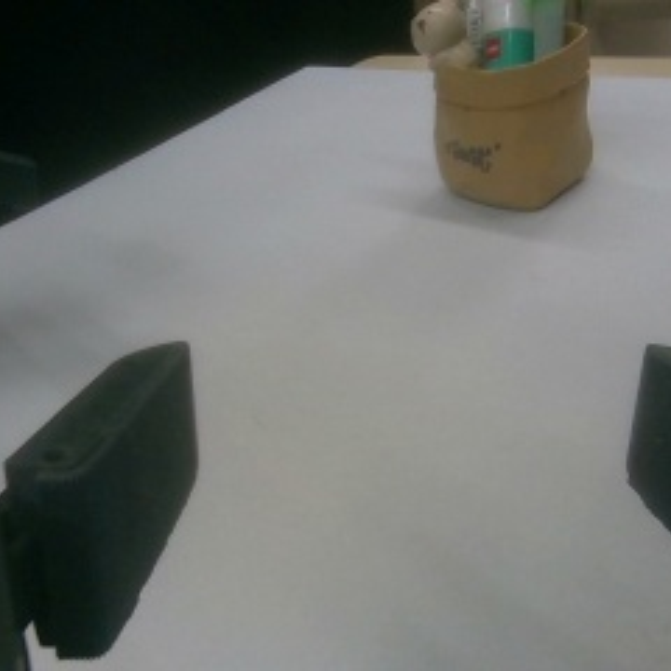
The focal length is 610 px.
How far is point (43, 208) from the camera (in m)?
0.518
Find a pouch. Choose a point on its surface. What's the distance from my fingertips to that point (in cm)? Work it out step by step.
Where the fingertips would meet: pixel (405, 370), depth ≈ 11.2 cm
Pouch: pixel (513, 113), depth ≈ 29.4 cm
Ahead = object depth - fingertip depth = 29.4 - 11.2 = 18.2 cm
Right of the fingertips ≈ 6.7 cm
Down from the fingertips ≈ -11.4 cm
Straight-line distance = √(ahead² + right² + down²) = √(18.2² + 6.7² + (-11.4)²) = 22.5 cm
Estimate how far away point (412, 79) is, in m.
0.548
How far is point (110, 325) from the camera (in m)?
0.343
